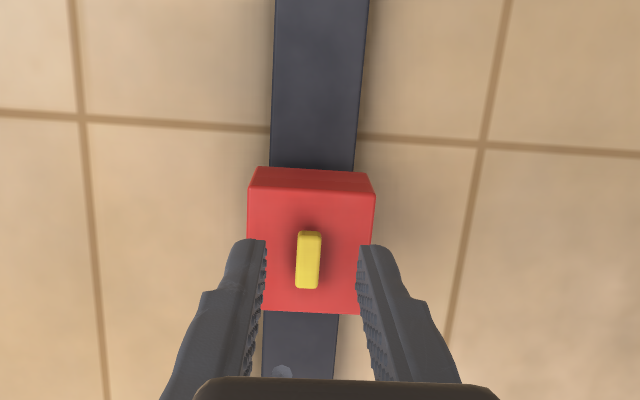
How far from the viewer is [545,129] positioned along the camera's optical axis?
10.44 inches

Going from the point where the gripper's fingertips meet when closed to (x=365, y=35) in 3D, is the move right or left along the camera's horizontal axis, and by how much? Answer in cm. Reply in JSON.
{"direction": "right", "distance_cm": 2.5}

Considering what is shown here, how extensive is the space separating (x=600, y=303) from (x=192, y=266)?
0.843 ft

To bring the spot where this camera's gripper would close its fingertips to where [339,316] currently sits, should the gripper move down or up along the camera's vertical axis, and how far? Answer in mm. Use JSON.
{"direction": "down", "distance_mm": 51}

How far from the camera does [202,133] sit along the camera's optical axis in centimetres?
26.2

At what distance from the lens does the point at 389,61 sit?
252 mm

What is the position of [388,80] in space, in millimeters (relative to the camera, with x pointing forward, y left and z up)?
(255, -37, 64)

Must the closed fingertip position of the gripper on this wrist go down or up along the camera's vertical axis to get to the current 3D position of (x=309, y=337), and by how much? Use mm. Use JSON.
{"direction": "down", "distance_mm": 60}

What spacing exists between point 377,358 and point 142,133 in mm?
196

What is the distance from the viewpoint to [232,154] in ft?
0.873

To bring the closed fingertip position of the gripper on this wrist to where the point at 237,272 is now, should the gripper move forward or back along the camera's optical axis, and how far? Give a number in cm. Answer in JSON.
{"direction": "back", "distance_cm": 2.9}

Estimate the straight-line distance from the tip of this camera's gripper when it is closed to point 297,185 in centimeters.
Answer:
4.7

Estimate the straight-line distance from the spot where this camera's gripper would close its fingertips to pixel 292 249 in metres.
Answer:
0.042

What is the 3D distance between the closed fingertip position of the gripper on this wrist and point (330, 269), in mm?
46

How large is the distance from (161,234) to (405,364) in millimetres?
211

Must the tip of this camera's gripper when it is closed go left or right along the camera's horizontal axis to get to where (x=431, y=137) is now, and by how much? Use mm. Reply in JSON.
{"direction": "right", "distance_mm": 65}

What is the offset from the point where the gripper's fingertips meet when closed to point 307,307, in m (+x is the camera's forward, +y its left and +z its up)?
(0.051, 0.003, -0.027)

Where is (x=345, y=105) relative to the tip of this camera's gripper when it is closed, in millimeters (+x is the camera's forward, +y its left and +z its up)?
(74, -16, 70)

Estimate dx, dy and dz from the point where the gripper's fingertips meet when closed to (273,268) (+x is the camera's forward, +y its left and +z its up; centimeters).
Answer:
(4.4, 1.8, -0.8)

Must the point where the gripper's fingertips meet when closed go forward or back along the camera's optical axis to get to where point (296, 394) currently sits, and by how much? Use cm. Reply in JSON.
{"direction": "back", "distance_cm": 12.2}
